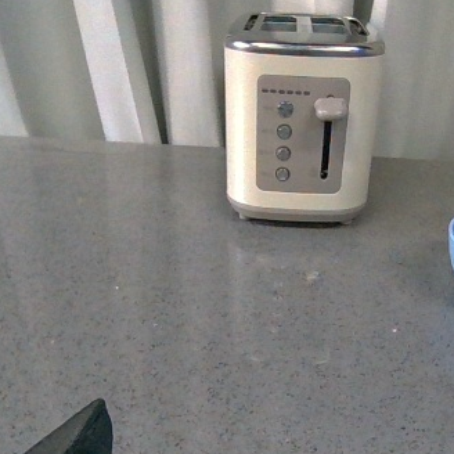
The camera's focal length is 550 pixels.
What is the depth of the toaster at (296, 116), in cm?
51.7
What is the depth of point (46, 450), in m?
0.082
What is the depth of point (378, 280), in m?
0.496
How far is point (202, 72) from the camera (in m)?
0.740
